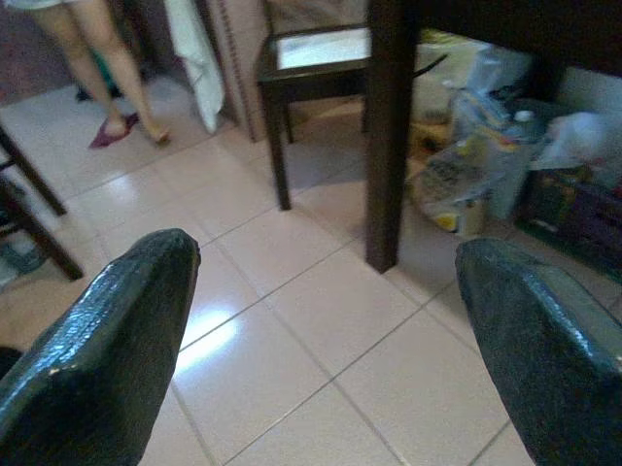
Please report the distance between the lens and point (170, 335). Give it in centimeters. I'd say 8.2 centimeters.
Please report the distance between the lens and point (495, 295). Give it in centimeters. I'd say 8.2 centimeters.
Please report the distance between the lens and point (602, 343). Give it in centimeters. I'd say 5.8 centimeters.
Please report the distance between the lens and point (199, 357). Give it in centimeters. I'd say 87.5 centimeters.
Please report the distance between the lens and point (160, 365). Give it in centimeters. I'd say 7.7 centimeters.
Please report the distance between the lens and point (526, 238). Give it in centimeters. I'd say 103.8 centimeters.
